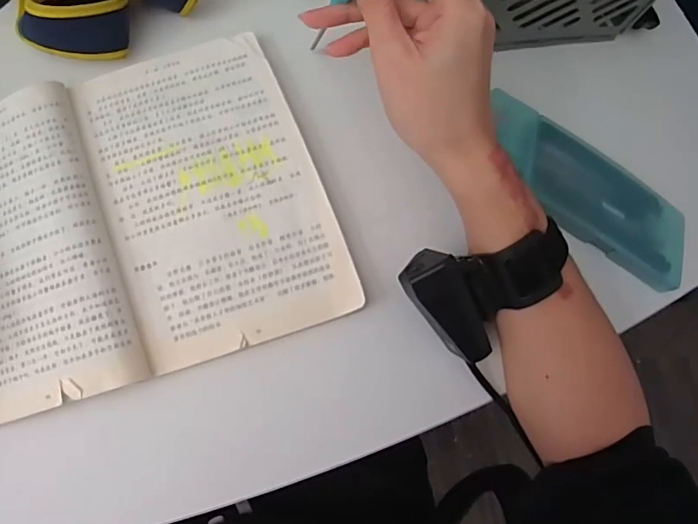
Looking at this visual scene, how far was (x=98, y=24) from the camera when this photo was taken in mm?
310

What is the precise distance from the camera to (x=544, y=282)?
285 millimetres

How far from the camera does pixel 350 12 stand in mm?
279

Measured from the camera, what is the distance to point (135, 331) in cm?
28.4

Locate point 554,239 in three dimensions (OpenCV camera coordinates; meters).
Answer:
(0.120, -0.015, 0.290)

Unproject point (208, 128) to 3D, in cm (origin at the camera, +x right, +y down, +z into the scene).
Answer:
(-8.7, -8.8, 32.6)

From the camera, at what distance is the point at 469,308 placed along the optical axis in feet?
0.997

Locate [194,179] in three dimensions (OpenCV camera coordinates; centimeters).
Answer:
(-9.4, -5.2, 31.5)

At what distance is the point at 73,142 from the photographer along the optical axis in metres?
0.292

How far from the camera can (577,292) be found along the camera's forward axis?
29.6 centimetres

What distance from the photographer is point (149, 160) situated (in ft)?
1.023

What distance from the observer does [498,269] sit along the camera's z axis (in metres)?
0.290

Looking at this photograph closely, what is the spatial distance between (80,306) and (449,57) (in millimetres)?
241
